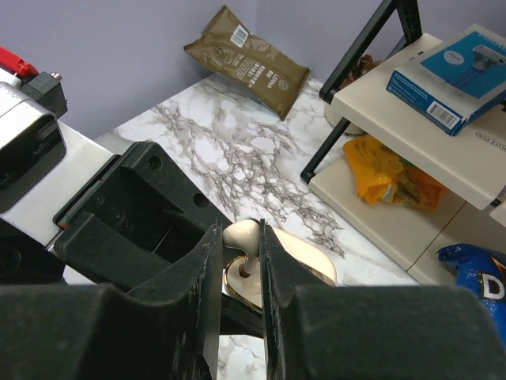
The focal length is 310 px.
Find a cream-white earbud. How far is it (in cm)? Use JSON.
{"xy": [241, 277], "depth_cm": 16.3}
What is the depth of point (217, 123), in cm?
71.5
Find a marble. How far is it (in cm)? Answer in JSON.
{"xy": [245, 157], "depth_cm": 66.1}
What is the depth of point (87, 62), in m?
0.61
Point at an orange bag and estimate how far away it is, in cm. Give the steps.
Location: (387, 178)
Edges: (345, 152), (429, 210)
Size in the image = √((429 − 345)² + (210 − 152)²) = 102 px
Actual size ≈ 18.2 cm
Depth = focal length × actual size ÷ size in the image = 310 × 18.2 ÷ 102 = 55.3 cm
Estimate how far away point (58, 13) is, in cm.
52.6
